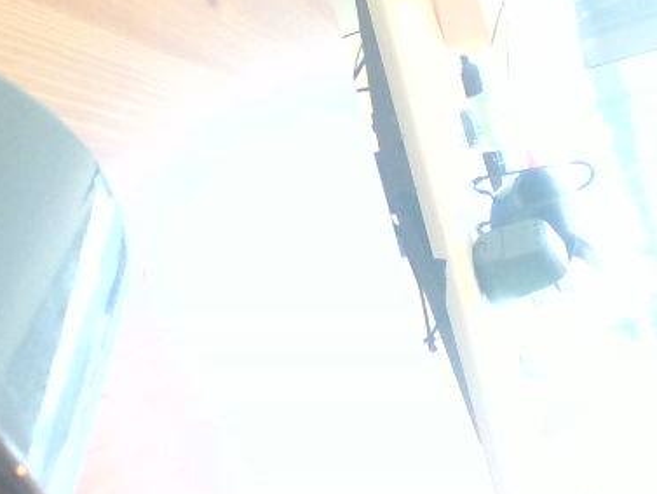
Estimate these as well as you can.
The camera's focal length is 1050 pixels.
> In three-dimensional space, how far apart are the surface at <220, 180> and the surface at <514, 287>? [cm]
61.3 centimeters
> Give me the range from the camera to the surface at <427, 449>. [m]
0.734 meters
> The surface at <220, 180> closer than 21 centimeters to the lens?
no
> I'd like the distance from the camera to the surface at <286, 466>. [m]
0.465 meters
